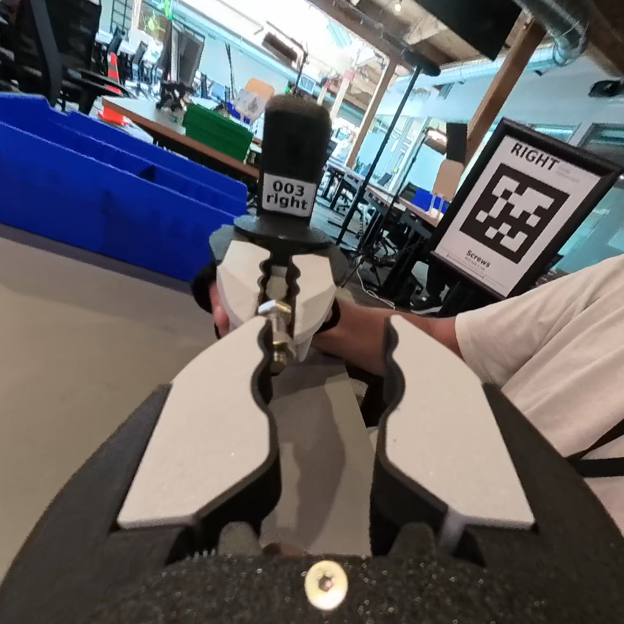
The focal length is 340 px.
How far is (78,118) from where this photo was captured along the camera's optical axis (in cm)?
52.8

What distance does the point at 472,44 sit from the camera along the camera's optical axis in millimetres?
3767

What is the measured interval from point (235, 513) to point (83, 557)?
0.024 meters

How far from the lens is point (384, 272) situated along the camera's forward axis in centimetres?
397.8

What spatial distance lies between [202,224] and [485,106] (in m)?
4.453

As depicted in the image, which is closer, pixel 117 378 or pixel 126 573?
pixel 126 573

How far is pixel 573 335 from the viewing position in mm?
372

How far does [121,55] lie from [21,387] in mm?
6328

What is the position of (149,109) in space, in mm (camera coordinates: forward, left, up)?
(1836, 774, 962)

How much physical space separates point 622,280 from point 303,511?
1.357 ft

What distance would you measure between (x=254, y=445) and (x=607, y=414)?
0.381m

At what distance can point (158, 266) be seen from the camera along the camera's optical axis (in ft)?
1.435

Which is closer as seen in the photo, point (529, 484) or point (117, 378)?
point (529, 484)

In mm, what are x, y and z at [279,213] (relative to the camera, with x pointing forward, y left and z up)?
(291, 24, 77)

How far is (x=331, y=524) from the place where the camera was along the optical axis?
0.229m

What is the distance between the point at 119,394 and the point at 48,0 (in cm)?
365.5

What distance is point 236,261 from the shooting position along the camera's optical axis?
208 millimetres

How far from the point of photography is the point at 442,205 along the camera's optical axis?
8.482ft

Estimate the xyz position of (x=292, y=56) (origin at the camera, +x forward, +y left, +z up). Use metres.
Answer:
(2.436, 0.108, 1.636)

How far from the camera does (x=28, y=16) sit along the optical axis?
68.61 inches
